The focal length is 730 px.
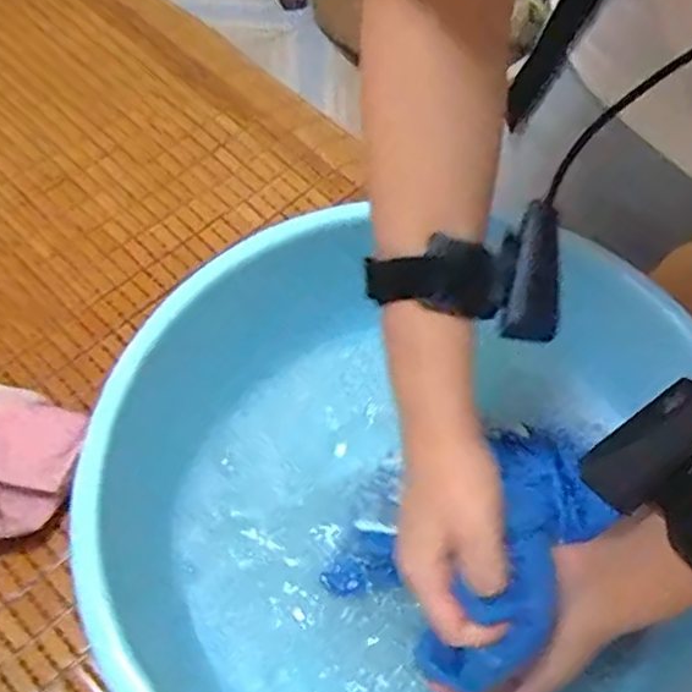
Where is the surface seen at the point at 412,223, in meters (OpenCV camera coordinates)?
(0.032, -0.058, 0.355)

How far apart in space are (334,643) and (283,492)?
10.8cm

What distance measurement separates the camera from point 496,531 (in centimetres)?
33.9

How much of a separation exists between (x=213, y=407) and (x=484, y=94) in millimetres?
275

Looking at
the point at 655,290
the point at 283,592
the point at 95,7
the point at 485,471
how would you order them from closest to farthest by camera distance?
the point at 485,471 → the point at 655,290 → the point at 283,592 → the point at 95,7

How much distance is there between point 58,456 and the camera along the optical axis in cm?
50.6

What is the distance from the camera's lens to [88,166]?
693 millimetres

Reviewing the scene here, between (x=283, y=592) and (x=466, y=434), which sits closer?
(x=466, y=434)

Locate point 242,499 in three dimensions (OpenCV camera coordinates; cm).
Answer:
(-7.0, 10.5, 49.6)

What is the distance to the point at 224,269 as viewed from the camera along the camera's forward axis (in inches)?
17.83

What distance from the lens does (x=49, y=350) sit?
0.60m

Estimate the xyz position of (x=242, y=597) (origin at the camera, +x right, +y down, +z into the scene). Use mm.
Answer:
(-66, 162, 462)

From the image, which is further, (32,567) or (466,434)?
(32,567)

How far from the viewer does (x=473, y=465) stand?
0.35 meters

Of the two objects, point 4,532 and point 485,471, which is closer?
point 485,471

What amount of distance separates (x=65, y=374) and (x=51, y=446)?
3.50 inches

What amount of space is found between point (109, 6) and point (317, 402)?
544 mm

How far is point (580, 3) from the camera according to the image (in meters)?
0.47

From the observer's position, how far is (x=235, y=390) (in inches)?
20.26

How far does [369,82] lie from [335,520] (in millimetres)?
276

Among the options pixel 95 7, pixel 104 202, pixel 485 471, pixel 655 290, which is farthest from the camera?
pixel 95 7

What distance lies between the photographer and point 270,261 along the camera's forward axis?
470 mm

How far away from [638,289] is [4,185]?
0.55 metres
